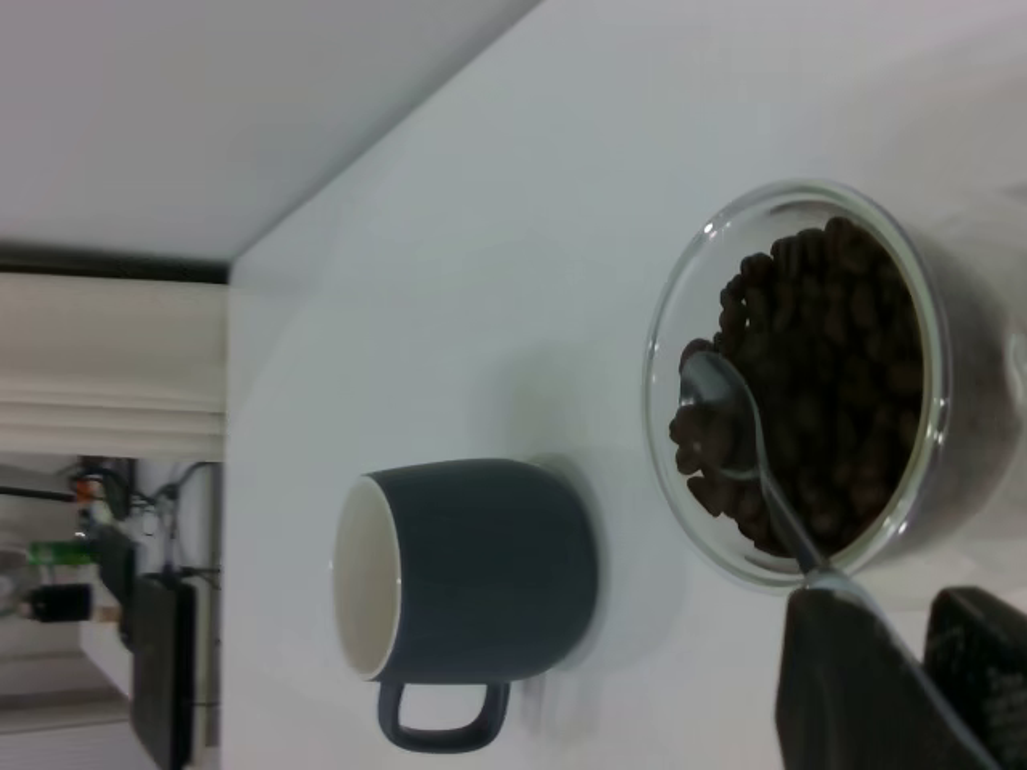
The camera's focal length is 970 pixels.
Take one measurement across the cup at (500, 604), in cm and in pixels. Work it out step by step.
True size: about 10.7 cm
Endpoints: (336, 613), (594, 599)
Size in pixels = sqrt((594 - 336)^2 + (613 - 599)^2) = 258 px
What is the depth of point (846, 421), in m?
0.205
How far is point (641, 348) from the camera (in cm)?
37.9
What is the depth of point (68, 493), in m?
2.178
